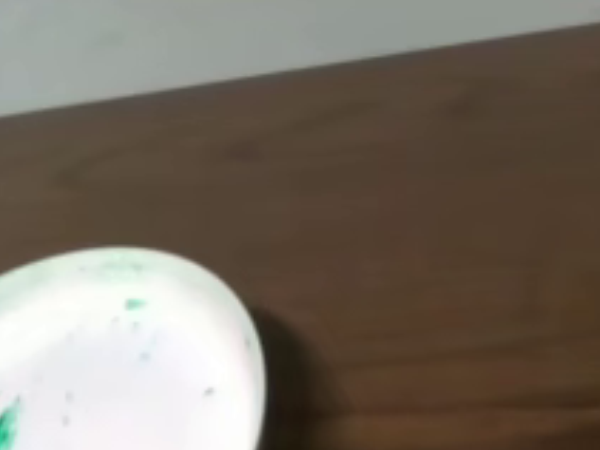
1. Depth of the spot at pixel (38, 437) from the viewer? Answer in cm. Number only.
32
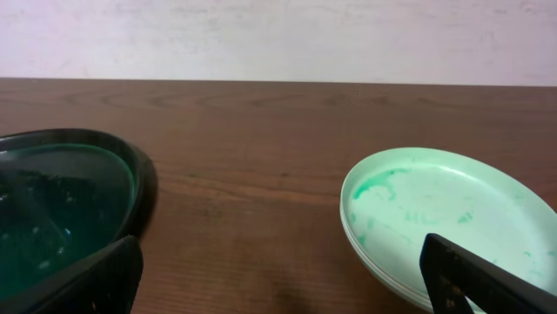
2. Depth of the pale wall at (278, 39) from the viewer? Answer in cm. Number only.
55
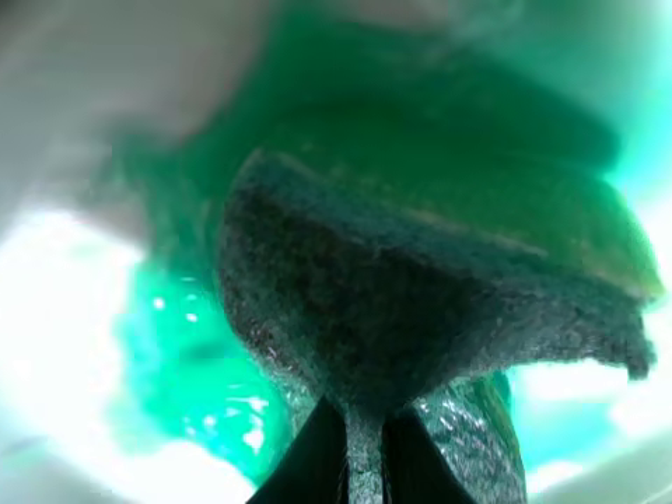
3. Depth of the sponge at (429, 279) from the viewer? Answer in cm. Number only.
9
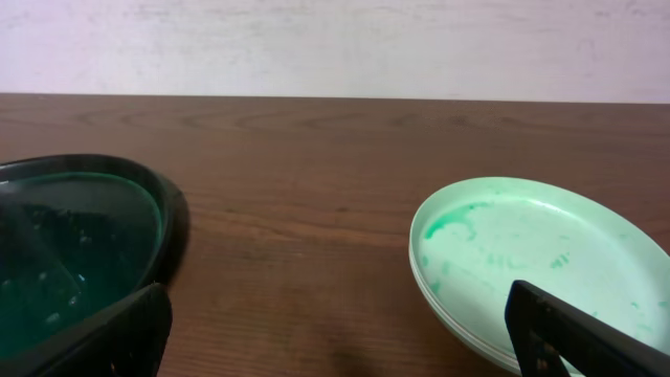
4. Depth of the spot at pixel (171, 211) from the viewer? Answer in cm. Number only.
34
